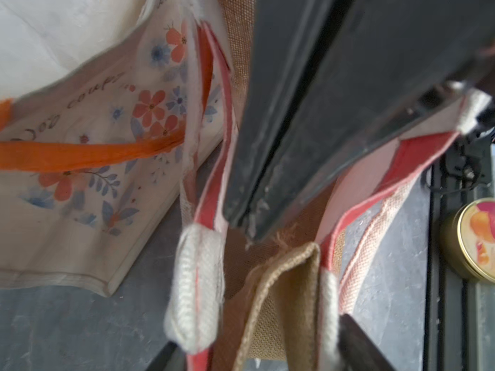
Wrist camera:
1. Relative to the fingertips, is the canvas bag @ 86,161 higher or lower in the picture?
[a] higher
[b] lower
a
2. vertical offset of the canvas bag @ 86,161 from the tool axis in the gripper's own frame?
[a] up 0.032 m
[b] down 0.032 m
a
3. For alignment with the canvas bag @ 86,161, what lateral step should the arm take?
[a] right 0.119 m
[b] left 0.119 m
b
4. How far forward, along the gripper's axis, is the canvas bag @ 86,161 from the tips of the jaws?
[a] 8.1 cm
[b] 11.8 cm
a
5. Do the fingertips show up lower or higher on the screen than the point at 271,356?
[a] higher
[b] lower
a
